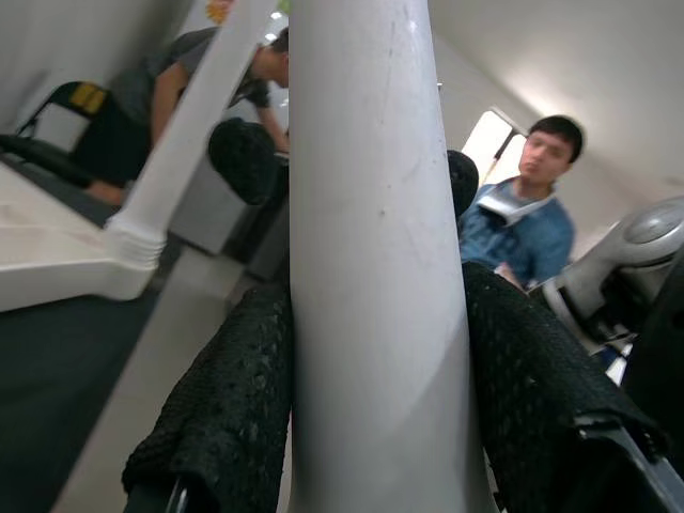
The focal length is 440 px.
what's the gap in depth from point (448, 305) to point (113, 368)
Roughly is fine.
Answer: About 9 inches.
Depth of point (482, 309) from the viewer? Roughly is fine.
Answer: About 3 inches.
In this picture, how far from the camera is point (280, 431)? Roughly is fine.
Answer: About 3 inches.
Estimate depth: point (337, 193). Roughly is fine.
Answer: About 3 inches.
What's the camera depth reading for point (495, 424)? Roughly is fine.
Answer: About 3 inches.
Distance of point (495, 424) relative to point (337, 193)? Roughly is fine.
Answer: About 2 inches.
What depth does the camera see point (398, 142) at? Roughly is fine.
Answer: About 3 inches.
